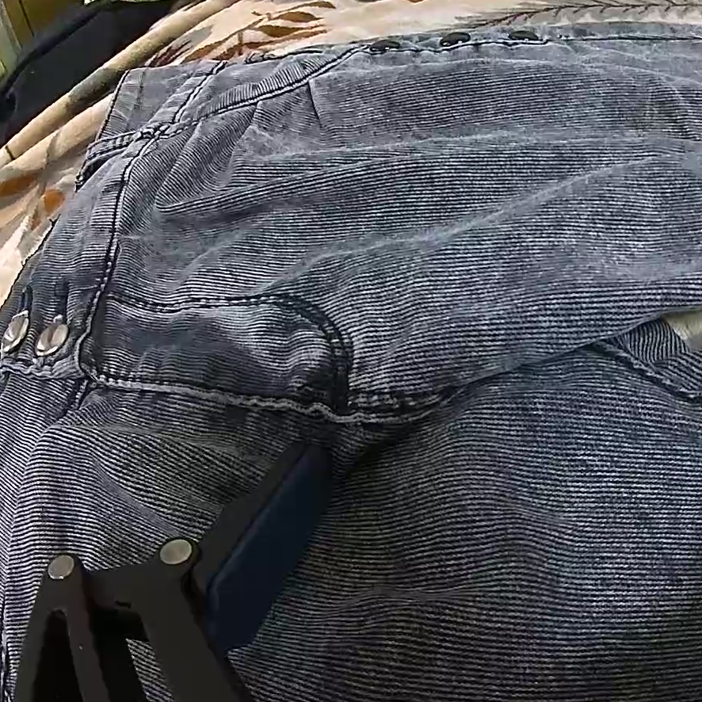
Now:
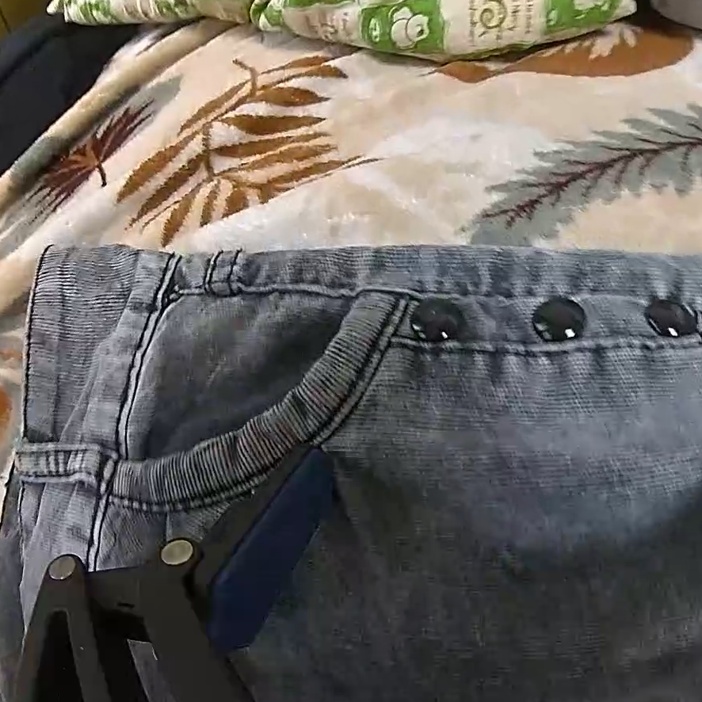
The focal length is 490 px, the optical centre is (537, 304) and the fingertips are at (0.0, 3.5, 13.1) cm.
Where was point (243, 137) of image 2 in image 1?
[265, 38]
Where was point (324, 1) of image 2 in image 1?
out of view
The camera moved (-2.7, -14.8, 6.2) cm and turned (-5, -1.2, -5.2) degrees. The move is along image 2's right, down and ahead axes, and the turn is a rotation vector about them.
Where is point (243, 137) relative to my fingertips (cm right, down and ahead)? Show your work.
Same point in image 1: (265, 38)
Lens distortion: too large to triangulate
Estimated depth ≈ 19.0 cm
Right of the camera ≈ -13.7 cm
Down from the camera ≈ -7.8 cm
Offset = (right, down, depth) - fingertips = (-13.7, -7.8, 19.0) - (0.0, 3.5, 13.1) = (-13.7, -11.3, 5.9) cm
If I closed now, would that point be between the fingertips? no
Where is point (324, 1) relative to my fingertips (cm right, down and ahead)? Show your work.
Same point in image 1: out of view, so can't triangulate
Estimated depth ≈ 19.7 cm
Right of the camera ≈ -10.8 cm
Down from the camera ≈ -15.3 cm
Offset = (right, down, depth) - fingertips = (-10.8, -15.3, 19.7) - (0.0, 3.5, 13.1) = (-10.8, -18.8, 6.6) cm
If I closed now, would that point be between the fingertips? no
